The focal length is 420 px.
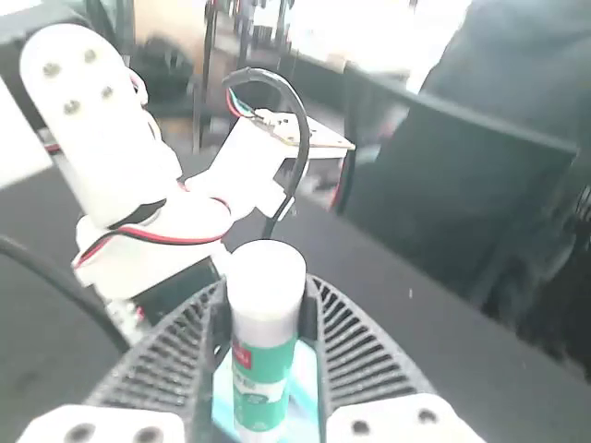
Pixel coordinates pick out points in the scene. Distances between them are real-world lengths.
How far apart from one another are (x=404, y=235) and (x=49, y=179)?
63.0cm

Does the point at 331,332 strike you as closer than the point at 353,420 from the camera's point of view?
No

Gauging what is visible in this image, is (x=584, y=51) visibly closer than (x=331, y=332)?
No

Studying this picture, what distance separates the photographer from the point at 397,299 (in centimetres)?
47.3

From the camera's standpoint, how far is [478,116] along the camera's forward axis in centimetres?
67.5

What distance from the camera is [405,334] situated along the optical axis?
1.412ft

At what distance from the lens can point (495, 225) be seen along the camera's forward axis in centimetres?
72.3

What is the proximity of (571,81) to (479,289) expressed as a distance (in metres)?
0.38

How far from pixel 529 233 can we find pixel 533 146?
14.8 cm

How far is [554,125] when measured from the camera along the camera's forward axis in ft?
2.08

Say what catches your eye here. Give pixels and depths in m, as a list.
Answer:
- glue stick (263, 351): 0.125 m

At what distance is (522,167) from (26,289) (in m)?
0.68

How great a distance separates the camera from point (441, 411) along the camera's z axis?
76 mm

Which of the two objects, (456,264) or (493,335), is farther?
(456,264)

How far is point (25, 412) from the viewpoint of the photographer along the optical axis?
0.994 feet

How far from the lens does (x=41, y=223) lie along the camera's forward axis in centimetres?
48.6

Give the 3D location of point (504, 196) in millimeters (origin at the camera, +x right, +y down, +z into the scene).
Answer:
(351, -32, 691)

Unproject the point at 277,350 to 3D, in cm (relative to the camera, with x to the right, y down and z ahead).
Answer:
(-0.4, 4.0, 12.6)
